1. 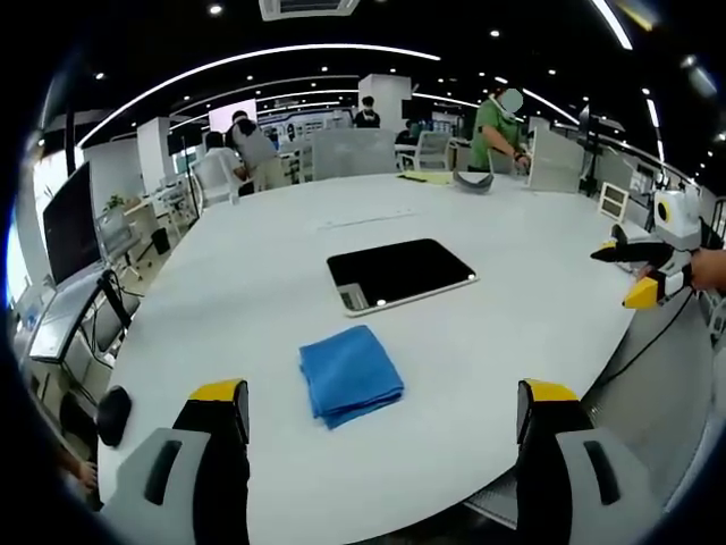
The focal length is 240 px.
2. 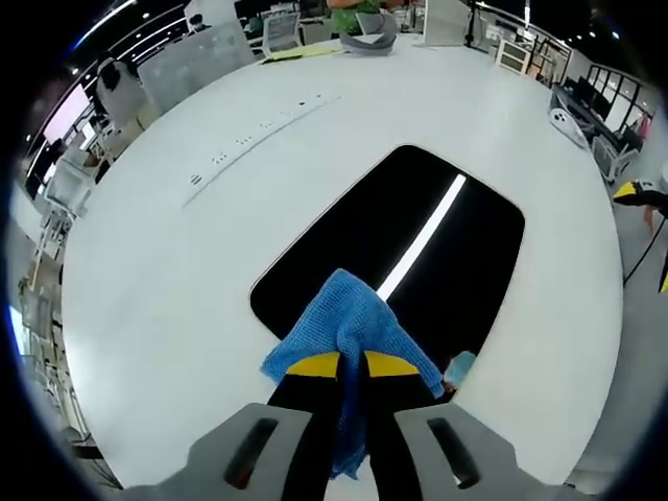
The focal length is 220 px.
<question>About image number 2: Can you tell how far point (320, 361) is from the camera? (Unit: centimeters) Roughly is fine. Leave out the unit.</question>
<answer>10</answer>
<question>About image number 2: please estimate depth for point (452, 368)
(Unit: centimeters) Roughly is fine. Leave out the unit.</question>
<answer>13</answer>
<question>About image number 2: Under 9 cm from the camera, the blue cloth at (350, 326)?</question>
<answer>No</answer>
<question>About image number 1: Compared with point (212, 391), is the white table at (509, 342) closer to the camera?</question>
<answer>No</answer>
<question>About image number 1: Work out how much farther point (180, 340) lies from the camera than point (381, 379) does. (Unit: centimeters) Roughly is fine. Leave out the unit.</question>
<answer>5</answer>
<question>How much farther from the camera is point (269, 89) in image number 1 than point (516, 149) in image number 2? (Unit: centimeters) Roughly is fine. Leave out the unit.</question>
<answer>413</answer>
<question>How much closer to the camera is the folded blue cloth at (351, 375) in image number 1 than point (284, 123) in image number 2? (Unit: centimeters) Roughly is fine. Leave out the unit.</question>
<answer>4</answer>
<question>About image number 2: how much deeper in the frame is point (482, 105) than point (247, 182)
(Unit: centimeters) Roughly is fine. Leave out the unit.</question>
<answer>8</answer>
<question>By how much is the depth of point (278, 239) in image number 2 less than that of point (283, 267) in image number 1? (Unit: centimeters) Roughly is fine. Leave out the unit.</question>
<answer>26</answer>
